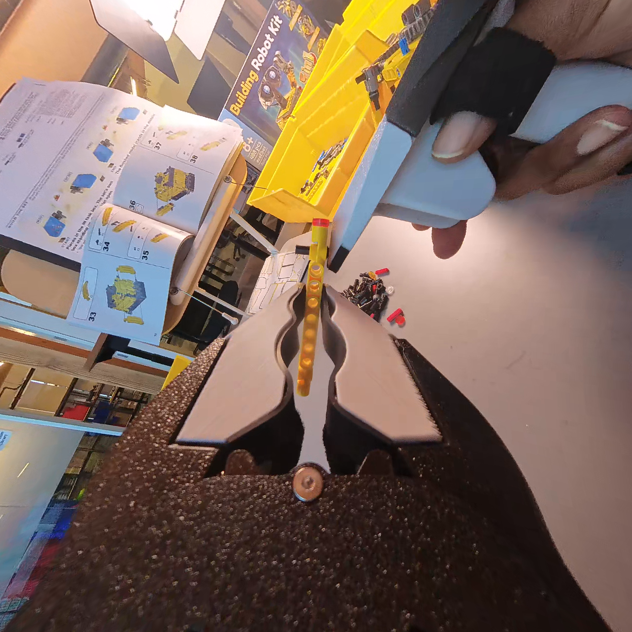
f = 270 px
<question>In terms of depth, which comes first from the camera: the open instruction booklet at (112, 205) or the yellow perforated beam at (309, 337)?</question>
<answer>the yellow perforated beam</answer>
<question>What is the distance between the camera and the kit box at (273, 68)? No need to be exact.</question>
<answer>approx. 56cm</answer>
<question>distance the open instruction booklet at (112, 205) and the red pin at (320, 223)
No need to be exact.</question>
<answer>approx. 40cm</answer>
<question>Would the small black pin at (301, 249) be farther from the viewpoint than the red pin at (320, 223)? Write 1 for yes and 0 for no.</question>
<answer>1</answer>
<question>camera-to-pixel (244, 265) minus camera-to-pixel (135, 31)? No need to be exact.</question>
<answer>approx. 366cm</answer>
